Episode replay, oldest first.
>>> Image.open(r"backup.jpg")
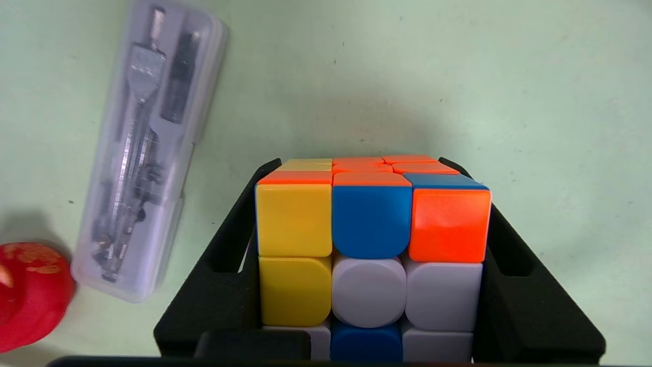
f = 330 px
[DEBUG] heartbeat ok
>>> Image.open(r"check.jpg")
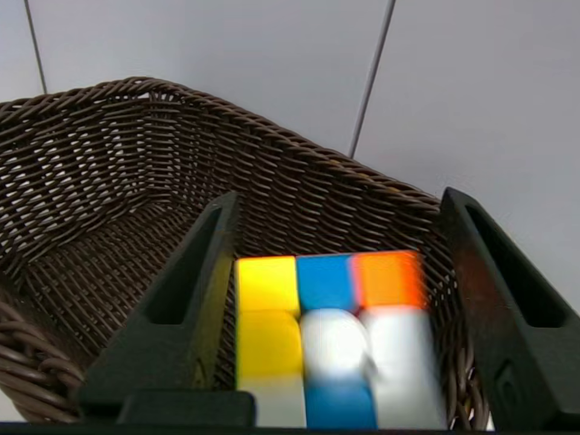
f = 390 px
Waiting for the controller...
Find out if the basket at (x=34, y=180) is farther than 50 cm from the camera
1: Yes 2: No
2
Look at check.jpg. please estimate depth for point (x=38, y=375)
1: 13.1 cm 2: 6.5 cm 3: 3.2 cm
1
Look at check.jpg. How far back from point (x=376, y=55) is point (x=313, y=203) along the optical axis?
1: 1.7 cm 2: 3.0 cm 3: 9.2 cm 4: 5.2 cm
4
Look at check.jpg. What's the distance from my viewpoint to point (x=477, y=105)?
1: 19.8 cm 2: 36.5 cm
1
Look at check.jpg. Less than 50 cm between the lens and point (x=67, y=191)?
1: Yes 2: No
1
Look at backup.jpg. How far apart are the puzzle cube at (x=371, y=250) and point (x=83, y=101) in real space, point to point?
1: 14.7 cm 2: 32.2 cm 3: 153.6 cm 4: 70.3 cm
1
